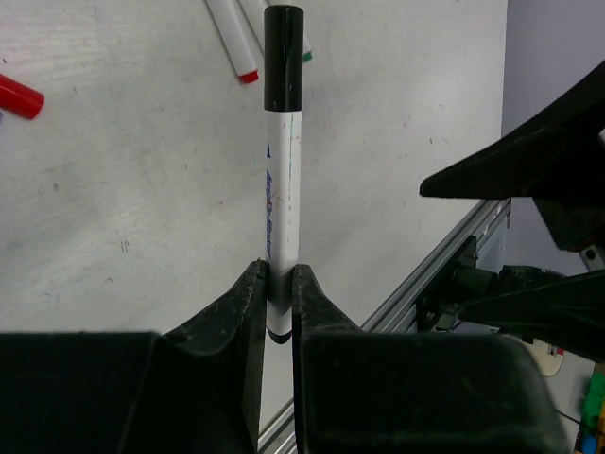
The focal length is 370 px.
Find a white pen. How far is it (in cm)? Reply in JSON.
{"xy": [285, 21], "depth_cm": 10.8}
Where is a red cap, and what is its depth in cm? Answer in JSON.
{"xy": [24, 101], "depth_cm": 15.1}
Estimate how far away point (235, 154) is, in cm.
24.5
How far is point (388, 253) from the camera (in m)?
0.42
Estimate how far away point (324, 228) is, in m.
0.33
